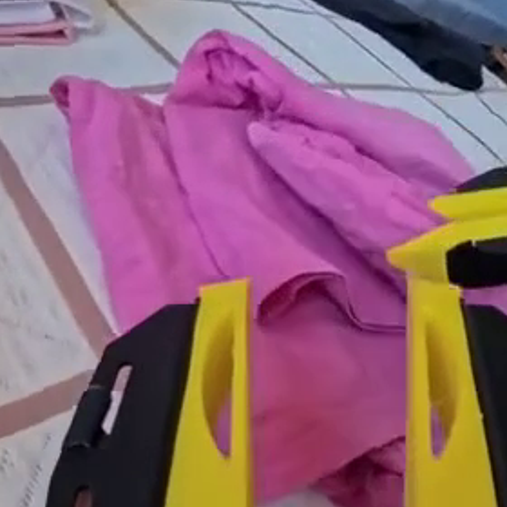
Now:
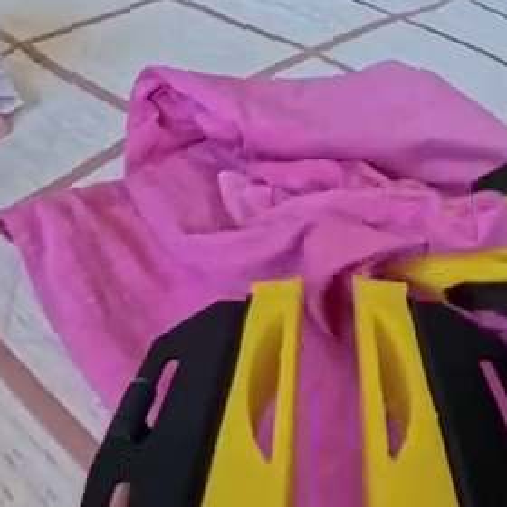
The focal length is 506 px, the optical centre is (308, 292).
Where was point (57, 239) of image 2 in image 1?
[104, 112]
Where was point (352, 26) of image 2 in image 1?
[376, 81]
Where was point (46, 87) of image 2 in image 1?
[112, 24]
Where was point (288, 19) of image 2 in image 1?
[325, 56]
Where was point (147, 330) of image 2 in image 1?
[156, 204]
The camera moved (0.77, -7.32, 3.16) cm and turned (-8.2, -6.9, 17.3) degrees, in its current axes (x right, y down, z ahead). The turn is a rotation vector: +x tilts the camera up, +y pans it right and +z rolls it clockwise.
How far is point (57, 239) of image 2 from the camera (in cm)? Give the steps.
Match in image 1: (104, 112)
Lens distortion: too large to triangulate
Depth ≈ 21.2 cm
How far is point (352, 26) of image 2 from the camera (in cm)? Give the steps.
Match in image 1: (376, 81)
Lens distortion: too large to triangulate
Depth ≈ 49.1 cm
